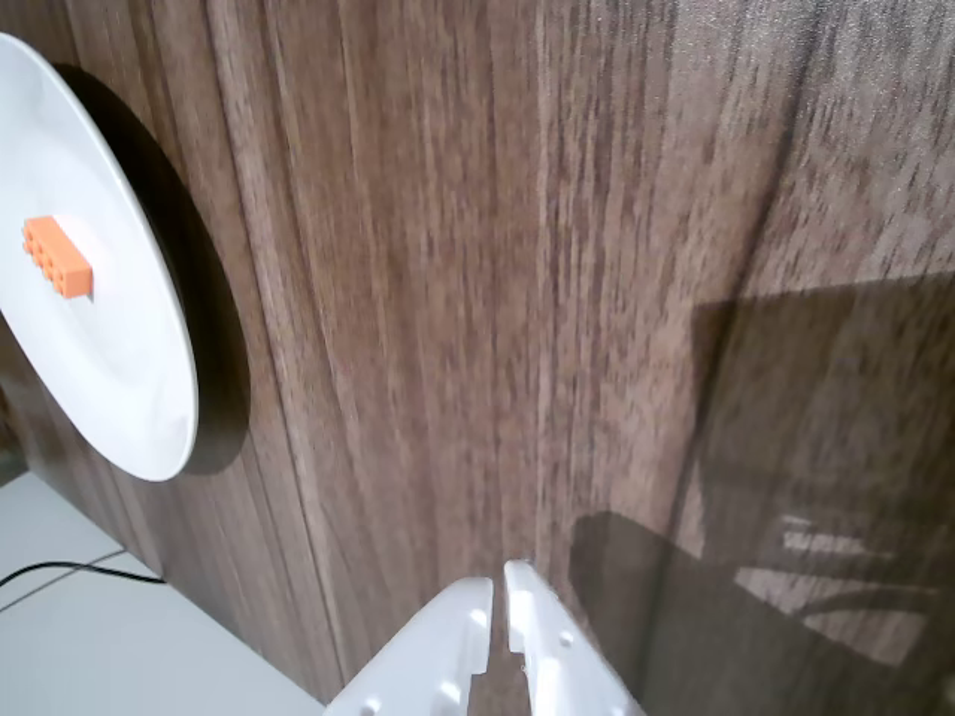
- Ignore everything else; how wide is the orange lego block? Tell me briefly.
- I'd estimate 0.016 metres.
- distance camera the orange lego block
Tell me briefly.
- The orange lego block sits about 0.213 metres away.
